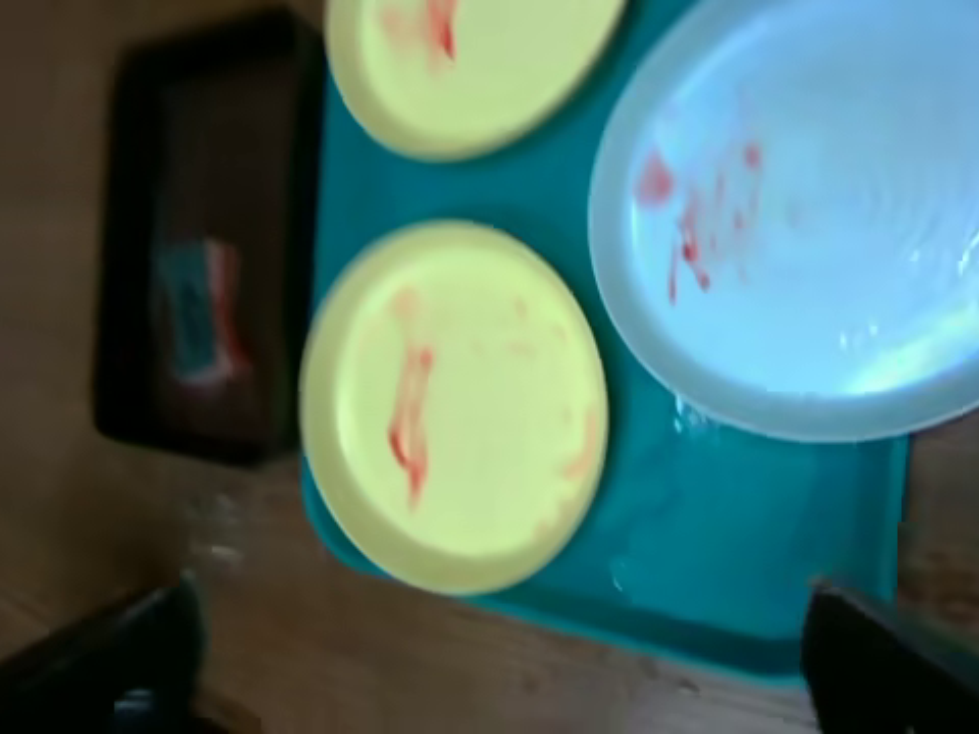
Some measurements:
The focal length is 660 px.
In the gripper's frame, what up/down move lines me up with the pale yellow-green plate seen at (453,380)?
3.3 inches down
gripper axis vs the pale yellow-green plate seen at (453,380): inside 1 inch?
No
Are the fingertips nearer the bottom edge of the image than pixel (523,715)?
No
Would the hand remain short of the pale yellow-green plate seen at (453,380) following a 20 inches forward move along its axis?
No
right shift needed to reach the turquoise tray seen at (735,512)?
Yes
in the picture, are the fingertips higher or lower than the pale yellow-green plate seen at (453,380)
Lower
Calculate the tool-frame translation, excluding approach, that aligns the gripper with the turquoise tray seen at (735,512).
3.9 inches right and 4.1 inches down
